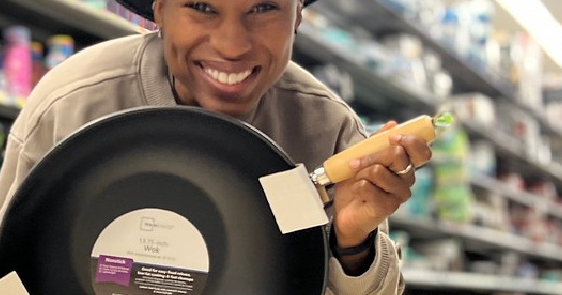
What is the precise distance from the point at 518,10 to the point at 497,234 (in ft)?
10.8

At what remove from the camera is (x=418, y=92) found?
16.5 ft

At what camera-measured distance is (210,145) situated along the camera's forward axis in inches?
41.2

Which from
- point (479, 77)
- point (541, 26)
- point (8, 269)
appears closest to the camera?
point (8, 269)

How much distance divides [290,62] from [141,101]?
0.24m

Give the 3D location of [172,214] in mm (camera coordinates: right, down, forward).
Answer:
(-127, 78, 1027)

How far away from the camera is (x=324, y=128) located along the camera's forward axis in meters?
1.23

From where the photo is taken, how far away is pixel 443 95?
5.51m

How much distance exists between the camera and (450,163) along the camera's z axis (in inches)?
206

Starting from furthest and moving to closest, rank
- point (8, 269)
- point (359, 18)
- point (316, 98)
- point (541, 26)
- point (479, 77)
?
point (541, 26) > point (479, 77) > point (359, 18) > point (316, 98) > point (8, 269)

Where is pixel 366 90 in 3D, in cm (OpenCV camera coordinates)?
(46, -31, 503)

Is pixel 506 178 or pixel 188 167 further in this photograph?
pixel 506 178

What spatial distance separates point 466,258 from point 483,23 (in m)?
1.70

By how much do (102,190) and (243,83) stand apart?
8.7 inches

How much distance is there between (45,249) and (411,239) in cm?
454

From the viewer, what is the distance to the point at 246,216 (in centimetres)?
106

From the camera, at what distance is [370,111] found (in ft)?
17.8

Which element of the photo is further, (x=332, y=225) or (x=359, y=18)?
(x=359, y=18)

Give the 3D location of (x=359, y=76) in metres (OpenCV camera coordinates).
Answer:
(0.39, -0.36, 4.67)

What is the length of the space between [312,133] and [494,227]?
5.23 metres

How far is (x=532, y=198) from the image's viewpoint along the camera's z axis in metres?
7.29

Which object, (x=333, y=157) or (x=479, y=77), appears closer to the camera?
(x=333, y=157)

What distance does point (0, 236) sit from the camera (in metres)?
0.95
